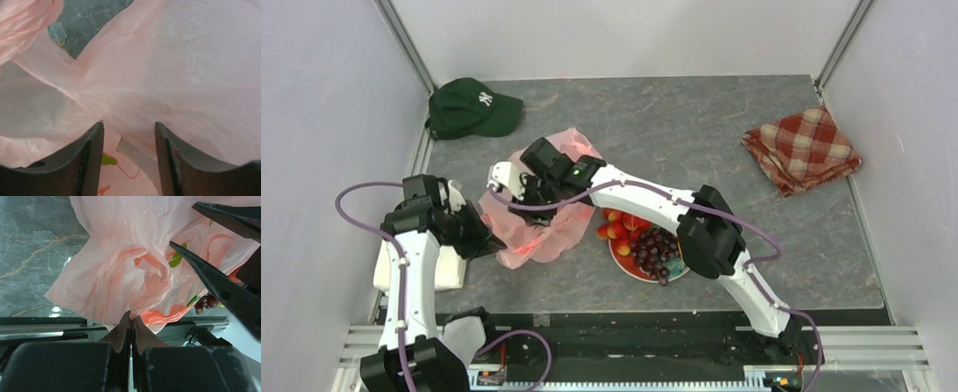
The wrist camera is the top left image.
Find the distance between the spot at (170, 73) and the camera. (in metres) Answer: 0.205 m.
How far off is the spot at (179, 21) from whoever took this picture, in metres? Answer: 0.215 m.
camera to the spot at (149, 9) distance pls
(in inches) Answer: 8.4 in.
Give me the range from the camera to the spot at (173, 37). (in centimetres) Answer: 21.3 cm.
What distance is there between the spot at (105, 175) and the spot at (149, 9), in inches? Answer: 7.0 in.
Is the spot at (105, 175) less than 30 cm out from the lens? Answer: Yes.
